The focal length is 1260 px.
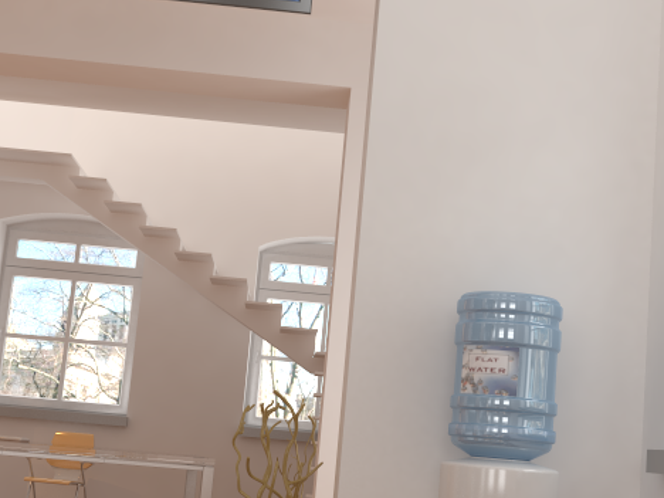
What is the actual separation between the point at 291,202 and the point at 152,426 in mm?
2311

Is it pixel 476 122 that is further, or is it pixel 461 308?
pixel 476 122

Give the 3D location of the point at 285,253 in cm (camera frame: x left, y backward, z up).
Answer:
(42, -1156, -4)

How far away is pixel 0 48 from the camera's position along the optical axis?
7328 millimetres

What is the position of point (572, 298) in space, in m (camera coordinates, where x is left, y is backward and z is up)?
(-0.92, -4.77, -0.19)

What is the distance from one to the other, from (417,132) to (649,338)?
1.17 metres

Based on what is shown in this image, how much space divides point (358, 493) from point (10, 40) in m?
3.95

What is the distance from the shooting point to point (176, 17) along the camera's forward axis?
740 centimetres

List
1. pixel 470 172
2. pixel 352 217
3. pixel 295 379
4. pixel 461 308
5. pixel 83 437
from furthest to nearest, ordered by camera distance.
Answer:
1. pixel 295 379
2. pixel 83 437
3. pixel 352 217
4. pixel 470 172
5. pixel 461 308

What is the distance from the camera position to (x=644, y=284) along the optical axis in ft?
15.7

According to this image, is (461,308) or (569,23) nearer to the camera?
(461,308)

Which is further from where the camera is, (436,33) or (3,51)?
(3,51)

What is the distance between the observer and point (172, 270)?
1047cm

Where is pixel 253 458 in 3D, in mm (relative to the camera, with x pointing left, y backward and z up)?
(679, -10932, -1815)

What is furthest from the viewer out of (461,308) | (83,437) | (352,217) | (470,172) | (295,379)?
(295,379)

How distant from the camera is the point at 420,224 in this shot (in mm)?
4784

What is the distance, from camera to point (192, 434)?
10942mm

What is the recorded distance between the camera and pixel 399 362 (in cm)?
470

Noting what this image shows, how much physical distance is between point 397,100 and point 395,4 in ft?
1.26

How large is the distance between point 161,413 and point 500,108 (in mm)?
6747

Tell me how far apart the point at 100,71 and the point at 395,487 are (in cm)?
384

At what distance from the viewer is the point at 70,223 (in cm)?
1152

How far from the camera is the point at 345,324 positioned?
7175 millimetres
